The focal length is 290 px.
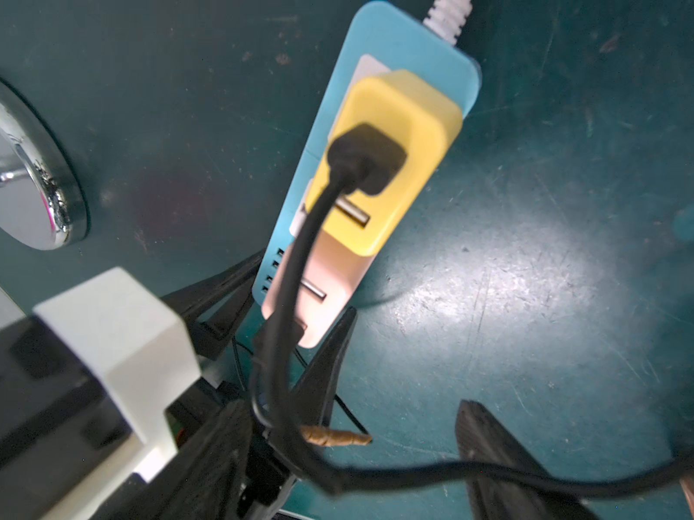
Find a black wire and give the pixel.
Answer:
(295, 271)

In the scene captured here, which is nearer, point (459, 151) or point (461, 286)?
point (459, 151)

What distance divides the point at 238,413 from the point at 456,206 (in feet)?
0.406

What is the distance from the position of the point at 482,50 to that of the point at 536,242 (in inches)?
3.20

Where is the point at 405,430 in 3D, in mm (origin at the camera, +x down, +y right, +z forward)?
(128, 47, 237)

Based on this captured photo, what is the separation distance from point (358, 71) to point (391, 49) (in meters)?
0.012

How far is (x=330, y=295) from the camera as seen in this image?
122 mm

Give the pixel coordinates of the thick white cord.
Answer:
(446, 13)

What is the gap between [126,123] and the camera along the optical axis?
19.5cm

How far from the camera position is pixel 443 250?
15.7 centimetres

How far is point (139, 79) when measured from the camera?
0.576ft

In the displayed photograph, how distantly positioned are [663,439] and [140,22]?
35.7 cm

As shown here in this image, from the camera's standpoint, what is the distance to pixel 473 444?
0.084 metres

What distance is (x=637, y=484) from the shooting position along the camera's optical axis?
0.585 ft

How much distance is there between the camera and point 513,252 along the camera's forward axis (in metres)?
0.144

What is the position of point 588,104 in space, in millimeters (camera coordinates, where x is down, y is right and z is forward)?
(-55, 91, 111)

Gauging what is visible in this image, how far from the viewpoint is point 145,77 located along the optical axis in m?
0.173

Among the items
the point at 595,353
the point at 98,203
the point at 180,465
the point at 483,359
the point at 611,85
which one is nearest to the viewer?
the point at 180,465

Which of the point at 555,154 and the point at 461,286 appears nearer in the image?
the point at 555,154
